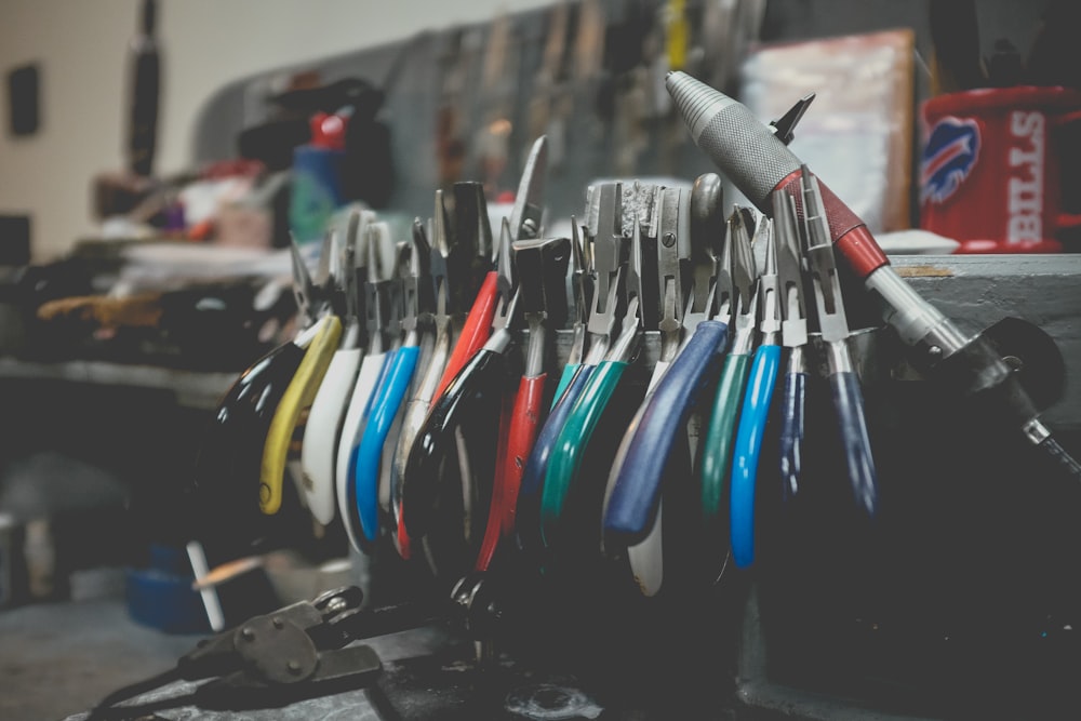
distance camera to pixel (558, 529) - 429 mm.
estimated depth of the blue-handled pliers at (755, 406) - 427 mm.
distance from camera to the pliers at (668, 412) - 422 mm.
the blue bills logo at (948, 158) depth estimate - 535 mm.
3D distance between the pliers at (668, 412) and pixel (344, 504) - 146 mm.
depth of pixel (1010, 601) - 487 mm.
